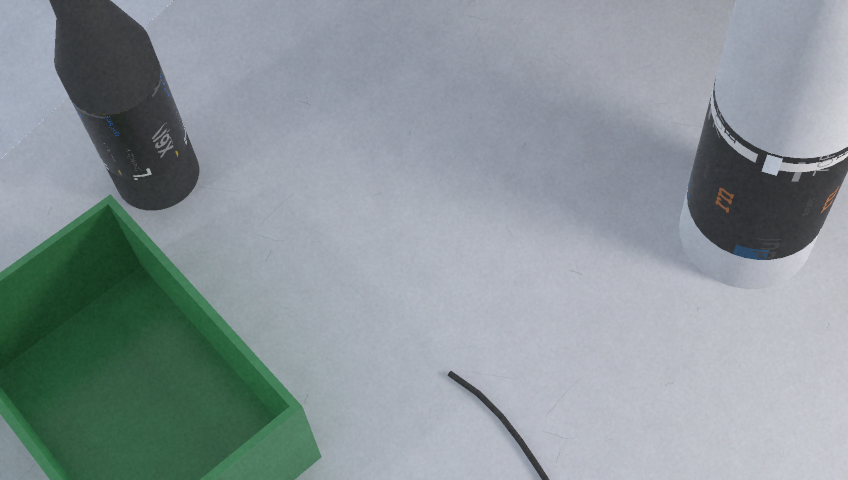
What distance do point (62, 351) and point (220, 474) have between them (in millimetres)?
190

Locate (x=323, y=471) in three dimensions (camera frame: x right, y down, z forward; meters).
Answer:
(-0.062, 0.143, 0.745)

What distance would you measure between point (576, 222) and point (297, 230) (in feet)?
0.629

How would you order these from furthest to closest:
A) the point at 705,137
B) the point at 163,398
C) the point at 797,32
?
the point at 163,398, the point at 705,137, the point at 797,32

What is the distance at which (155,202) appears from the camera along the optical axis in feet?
2.747

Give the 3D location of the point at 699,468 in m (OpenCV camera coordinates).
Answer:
(0.167, 0.139, 0.733)

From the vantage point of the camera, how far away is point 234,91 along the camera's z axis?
894 millimetres

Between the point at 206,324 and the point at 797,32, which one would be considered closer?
the point at 797,32

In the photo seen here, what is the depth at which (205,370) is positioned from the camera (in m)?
0.780

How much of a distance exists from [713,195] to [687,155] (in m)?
0.122

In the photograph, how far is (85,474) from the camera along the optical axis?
2.458 ft

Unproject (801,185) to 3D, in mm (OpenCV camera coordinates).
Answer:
(213, -31, 680)

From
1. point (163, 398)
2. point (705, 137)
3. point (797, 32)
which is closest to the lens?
point (797, 32)

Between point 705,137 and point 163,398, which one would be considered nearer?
point 705,137

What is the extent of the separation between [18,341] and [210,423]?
13.9 cm

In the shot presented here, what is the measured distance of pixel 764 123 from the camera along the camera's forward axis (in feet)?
2.107

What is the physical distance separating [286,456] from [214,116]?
289 millimetres

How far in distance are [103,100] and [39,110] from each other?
113.2cm

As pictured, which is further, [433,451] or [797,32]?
[433,451]

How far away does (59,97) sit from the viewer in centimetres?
180.6

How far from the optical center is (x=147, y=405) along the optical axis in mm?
770

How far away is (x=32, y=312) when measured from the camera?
77.1 centimetres

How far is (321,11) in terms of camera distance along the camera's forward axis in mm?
928
